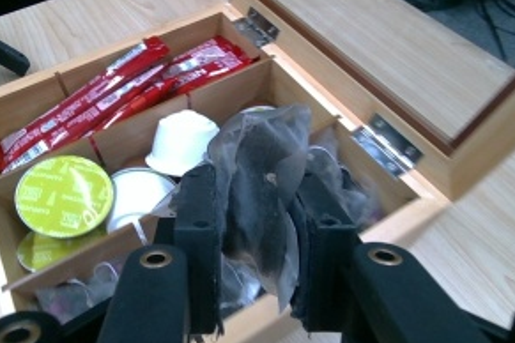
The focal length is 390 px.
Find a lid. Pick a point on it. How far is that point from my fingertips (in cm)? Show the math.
Where the fingertips would meet: at (243, 190), depth ~ 11.2 cm
Lid: at (64, 197), depth ~ 21.9 cm
Forward = object depth - fingertip depth = 21.9 - 11.2 = 10.7 cm
Right of the fingertips ~ -9.4 cm
Down from the fingertips ~ 1.0 cm
Distance = sqrt(forward**2 + right**2 + down**2) = sqrt(10.7**2 + (-9.4)**2 + 1.0**2) = 14.3 cm
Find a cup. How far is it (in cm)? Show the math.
Pixel: (186, 129)
Edges: (166, 171), (195, 113)
Span in the image = sqrt((195 - 166)**2 + (171 - 113)**2) = 65 px
True span ~ 4.1 cm
Distance = focal length * true span / span in the image = 390 * 4.1 / 65 = 24.6 cm
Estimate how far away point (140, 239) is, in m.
0.211
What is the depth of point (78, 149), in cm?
24.0
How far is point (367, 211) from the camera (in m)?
0.228
